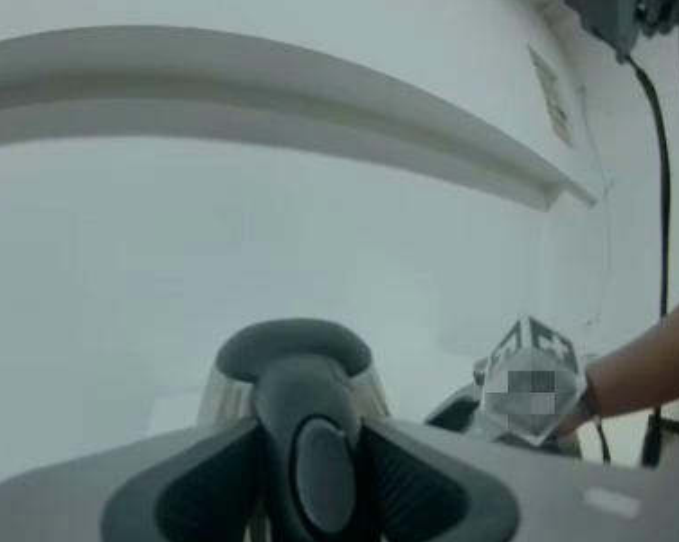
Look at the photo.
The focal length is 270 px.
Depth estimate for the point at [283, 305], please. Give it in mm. Approximately 572 mm.
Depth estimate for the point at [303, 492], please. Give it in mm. Approximately 73 mm.
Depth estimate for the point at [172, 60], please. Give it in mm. Approximately 384 mm.
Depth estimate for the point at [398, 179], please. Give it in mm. Approximately 709 mm.
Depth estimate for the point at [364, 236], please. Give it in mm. Approximately 662 mm.
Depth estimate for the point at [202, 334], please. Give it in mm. Approximately 492 mm.
